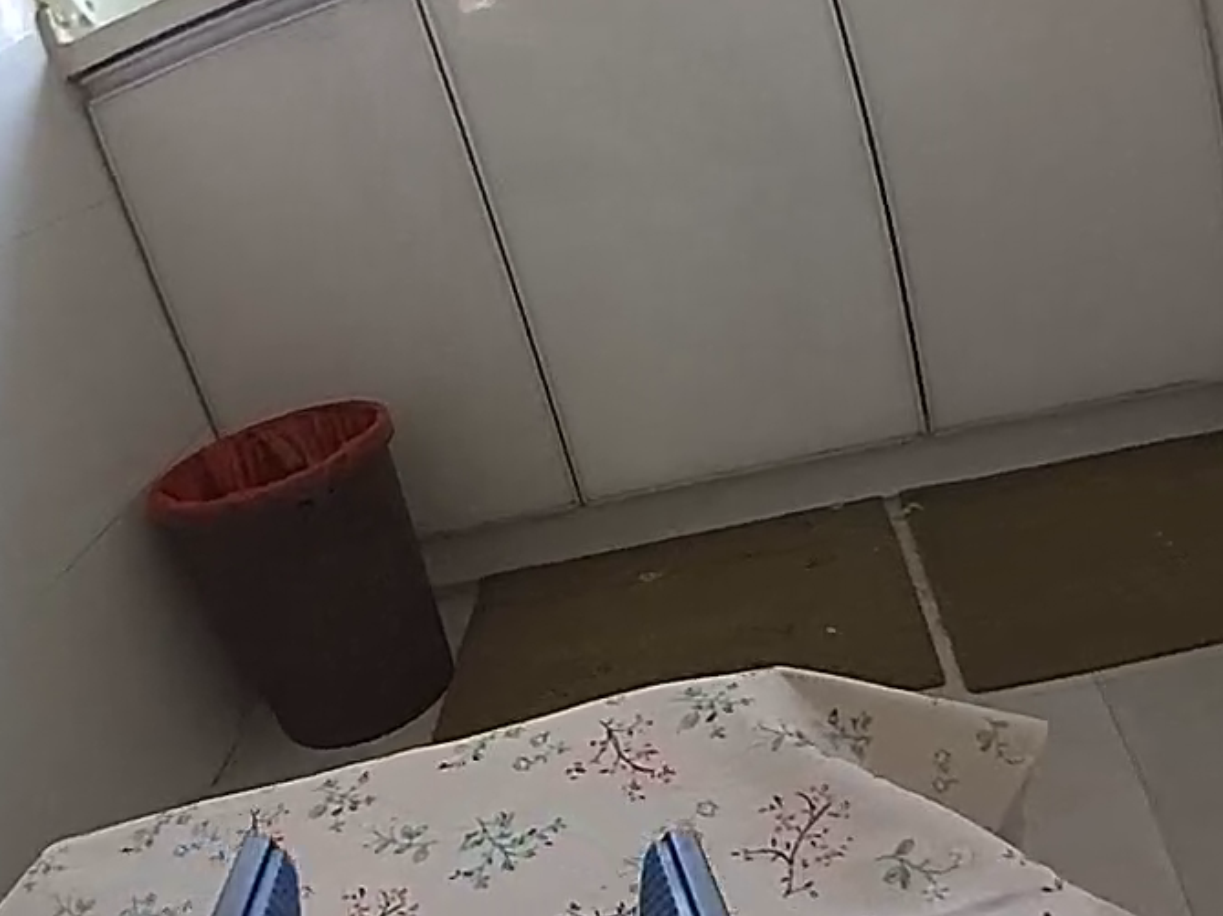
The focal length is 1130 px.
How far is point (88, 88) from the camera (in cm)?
113.2
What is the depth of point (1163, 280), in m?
1.025
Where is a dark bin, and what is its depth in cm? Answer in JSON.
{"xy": [284, 520], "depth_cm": 104.5}
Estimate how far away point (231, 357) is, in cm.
127.9
